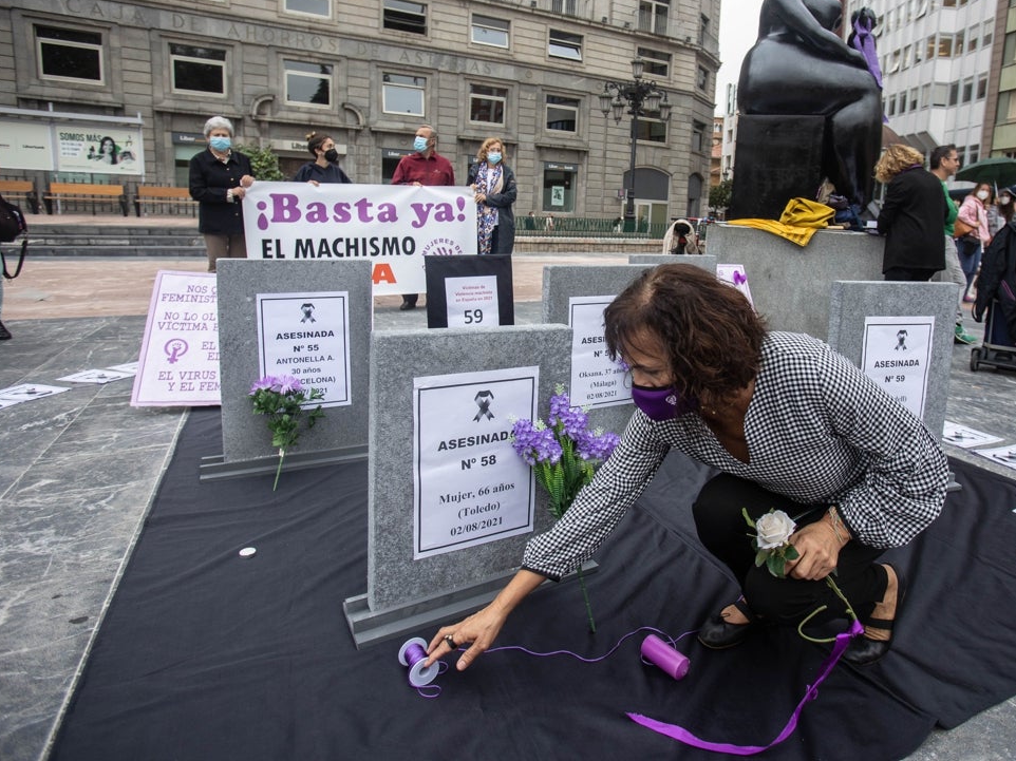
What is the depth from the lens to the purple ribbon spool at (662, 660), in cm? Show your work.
Opposite edges: (641, 642), (688, 673)
Real size parallel to the image plane ~ 16.5 cm
Apparent size = sqrt((688 - 641)**2 + (673 - 642)**2) = 56 px
Focal length ~ 630 px
Depth = focal length * real size / apparent size = 630 * 16.5 / 56 = 185.6 cm
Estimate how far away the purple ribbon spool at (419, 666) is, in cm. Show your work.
Opposite edges: (407, 640), (429, 685)
Real size parallel to the image plane ~ 14.3 cm
Apparent size = sqrt((429 - 407)**2 + (685 - 640)**2) = 50 px
Depth = focal length * real size / apparent size = 630 * 14.3 / 50 = 180.2 cm
